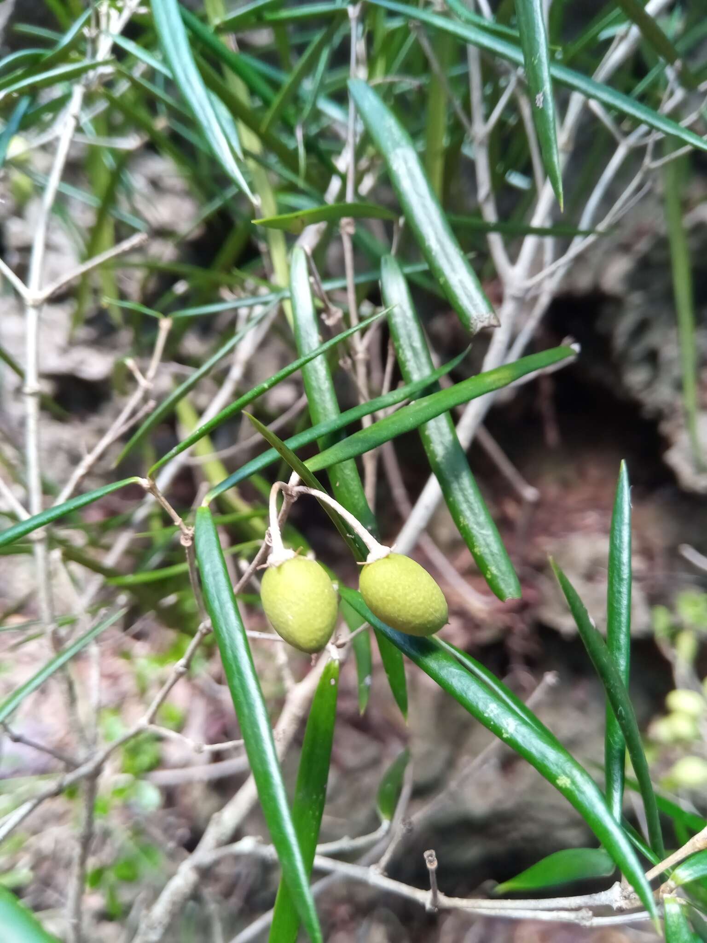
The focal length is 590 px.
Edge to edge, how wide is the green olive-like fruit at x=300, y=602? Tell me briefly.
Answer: Approximately 0.011 m.
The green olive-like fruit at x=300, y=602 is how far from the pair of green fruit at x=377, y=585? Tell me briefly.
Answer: Estimated: 0.012 m.
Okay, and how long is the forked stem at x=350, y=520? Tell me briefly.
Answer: Probably 0.019 m.
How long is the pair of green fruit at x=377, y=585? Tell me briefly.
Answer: Looks like 0.027 m.
